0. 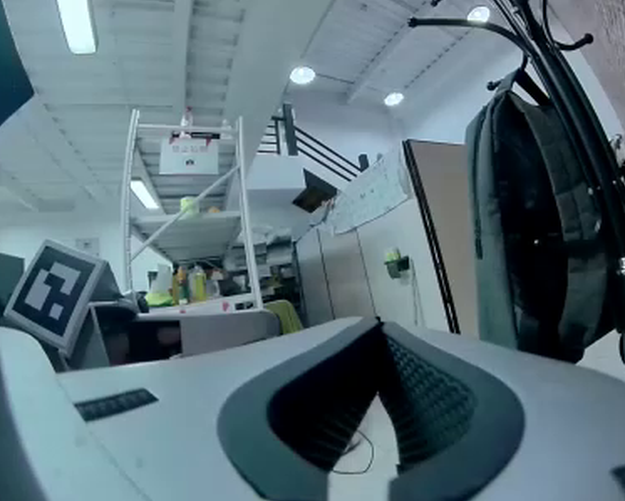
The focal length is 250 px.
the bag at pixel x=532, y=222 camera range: 0.27 m
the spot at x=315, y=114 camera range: 5.20 m
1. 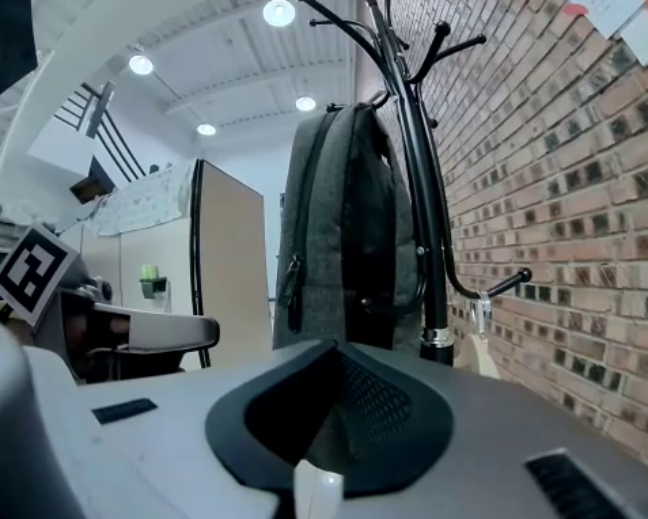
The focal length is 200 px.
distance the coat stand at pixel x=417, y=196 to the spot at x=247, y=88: 5.68 m
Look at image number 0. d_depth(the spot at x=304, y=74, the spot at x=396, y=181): 2.92 m
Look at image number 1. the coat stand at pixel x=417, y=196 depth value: 0.25 m
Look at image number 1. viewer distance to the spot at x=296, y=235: 0.18 m
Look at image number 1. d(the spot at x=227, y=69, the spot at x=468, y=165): 5.38 m
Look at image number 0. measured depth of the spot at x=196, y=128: 1.24 m
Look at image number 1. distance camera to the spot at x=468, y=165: 0.71 m
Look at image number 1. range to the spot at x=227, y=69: 3.30 m
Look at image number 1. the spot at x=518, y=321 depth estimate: 0.53 m
